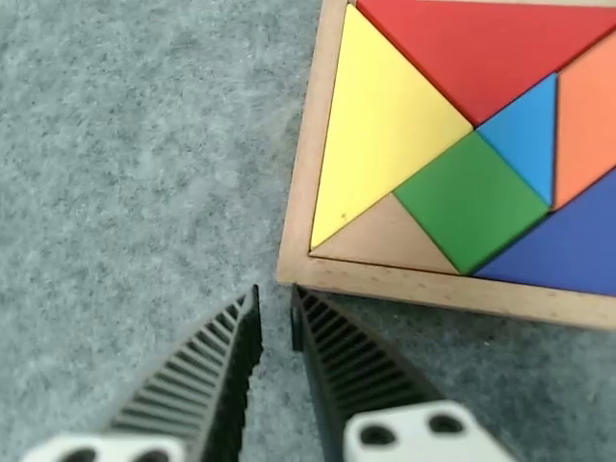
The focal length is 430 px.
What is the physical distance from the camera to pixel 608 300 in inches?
5.01

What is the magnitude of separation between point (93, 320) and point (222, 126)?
0.082 meters

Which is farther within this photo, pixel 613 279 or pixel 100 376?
pixel 100 376

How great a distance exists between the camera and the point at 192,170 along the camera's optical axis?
0.512 feet

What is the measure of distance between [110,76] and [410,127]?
116mm

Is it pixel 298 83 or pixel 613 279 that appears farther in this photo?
pixel 298 83

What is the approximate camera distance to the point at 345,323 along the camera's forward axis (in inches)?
4.07

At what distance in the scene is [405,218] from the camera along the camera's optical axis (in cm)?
13.4

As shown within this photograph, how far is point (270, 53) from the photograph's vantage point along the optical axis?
0.525 feet

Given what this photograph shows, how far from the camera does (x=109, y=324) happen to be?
15.1 centimetres

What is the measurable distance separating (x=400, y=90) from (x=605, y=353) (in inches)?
3.99

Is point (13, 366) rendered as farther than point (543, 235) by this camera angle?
Yes

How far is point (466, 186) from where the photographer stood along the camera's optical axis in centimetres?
13.6

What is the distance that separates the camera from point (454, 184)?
0.447 feet

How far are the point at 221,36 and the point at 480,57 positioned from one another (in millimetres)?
93

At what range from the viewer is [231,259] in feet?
0.488

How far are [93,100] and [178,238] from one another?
66 millimetres

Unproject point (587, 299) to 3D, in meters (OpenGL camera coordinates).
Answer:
(0.083, -0.019, -0.128)

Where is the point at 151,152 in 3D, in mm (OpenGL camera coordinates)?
(-57, 30, -160)

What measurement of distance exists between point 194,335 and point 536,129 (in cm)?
11.9

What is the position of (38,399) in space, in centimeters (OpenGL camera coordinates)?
(-9.3, -5.7, -15.0)
